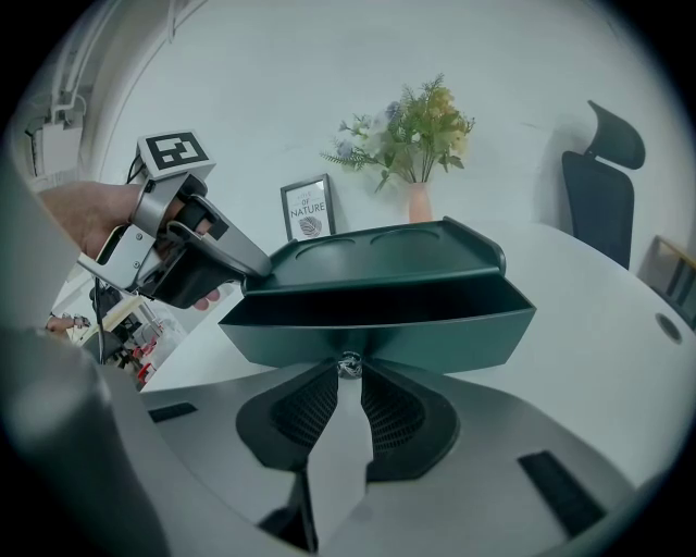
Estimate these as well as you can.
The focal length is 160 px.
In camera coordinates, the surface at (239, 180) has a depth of 443 millimetres.
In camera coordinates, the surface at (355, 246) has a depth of 197 millimetres.
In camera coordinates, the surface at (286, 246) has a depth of 236 millimetres.
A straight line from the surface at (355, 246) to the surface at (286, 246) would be 109 millimetres long.
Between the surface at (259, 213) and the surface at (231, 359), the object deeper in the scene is the surface at (259, 213).
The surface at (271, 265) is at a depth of 173 millimetres.
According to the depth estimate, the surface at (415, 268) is 124 millimetres from the camera.
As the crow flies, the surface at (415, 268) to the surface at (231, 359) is 230 millimetres.
